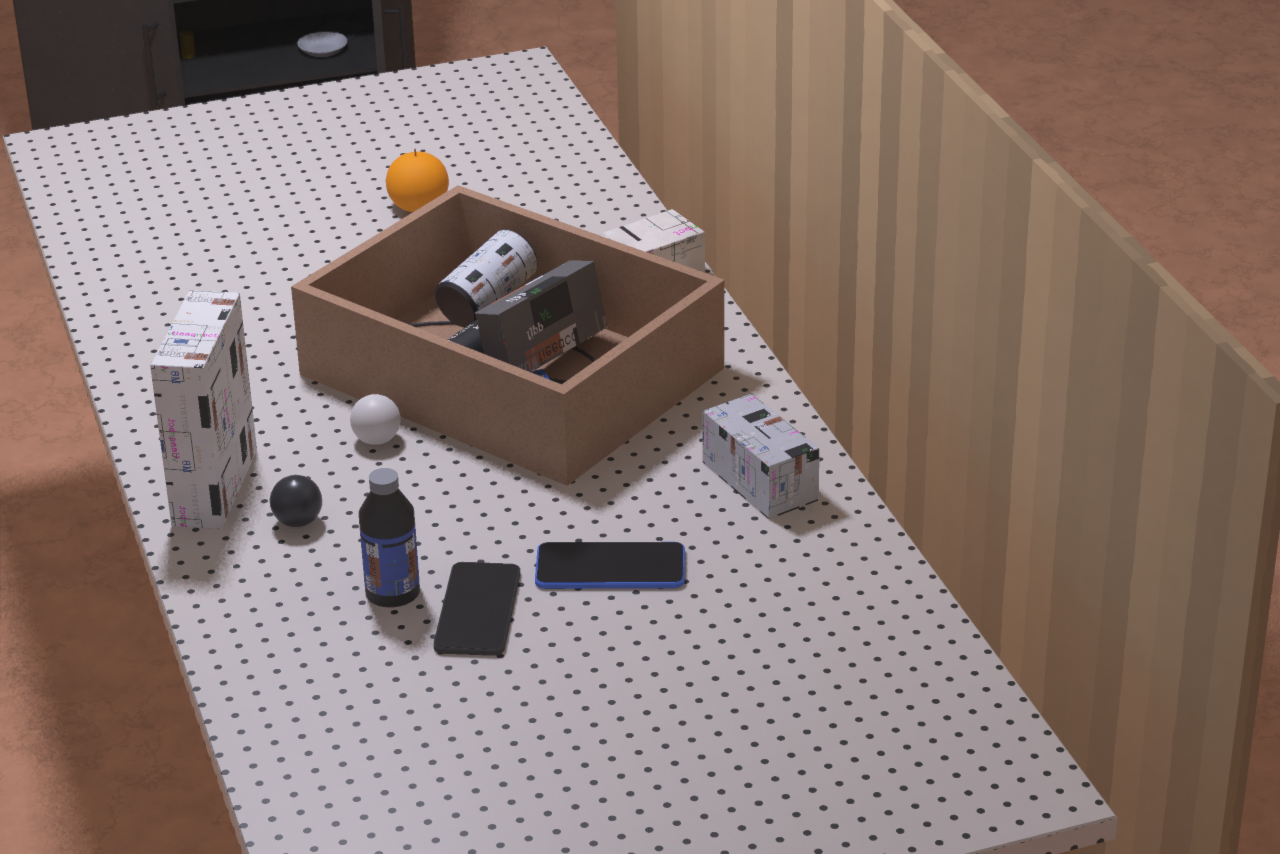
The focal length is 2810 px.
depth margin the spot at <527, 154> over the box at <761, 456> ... 0.74 metres.
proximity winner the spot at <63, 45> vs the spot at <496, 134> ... The spot at <496, 134>.
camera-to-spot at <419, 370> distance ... 3.17 metres.
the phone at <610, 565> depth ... 2.96 metres.
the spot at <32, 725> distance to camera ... 3.82 metres.
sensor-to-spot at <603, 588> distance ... 2.94 metres.
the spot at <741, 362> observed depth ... 3.31 metres.
